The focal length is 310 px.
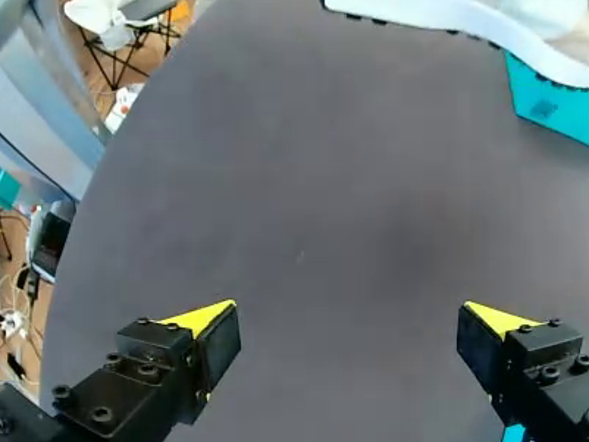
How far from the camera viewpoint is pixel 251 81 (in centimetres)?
44.9

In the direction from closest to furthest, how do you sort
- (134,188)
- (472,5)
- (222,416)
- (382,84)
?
(472,5)
(222,416)
(134,188)
(382,84)

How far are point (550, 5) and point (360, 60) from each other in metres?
0.38

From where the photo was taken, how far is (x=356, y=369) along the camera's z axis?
12.14 inches

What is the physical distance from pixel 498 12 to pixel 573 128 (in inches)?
17.51

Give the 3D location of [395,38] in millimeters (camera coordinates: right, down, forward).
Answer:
(175, -335, 474)

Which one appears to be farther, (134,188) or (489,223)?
(134,188)

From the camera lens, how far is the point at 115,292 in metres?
0.35

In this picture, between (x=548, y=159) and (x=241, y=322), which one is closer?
(x=241, y=322)

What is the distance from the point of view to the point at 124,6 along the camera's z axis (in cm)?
120.2

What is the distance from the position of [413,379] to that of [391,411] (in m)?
0.05

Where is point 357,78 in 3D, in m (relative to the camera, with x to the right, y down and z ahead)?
(0.094, -0.223, 0.441)

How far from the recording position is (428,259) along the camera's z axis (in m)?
0.34

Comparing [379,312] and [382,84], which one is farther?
[382,84]

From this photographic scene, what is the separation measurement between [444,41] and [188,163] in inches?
20.06

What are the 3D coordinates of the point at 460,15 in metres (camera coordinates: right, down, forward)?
(0.096, -0.126, 0.137)

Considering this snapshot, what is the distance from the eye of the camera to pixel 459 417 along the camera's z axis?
0.27m

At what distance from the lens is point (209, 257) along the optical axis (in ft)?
1.18

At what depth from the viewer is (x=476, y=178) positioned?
1.222 ft

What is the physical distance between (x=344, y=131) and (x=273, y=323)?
0.872 ft

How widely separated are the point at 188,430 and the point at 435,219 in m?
0.41

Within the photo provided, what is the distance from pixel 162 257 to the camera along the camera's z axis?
1.192ft

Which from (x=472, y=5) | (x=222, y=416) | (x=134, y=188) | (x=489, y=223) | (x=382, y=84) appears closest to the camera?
(x=472, y=5)
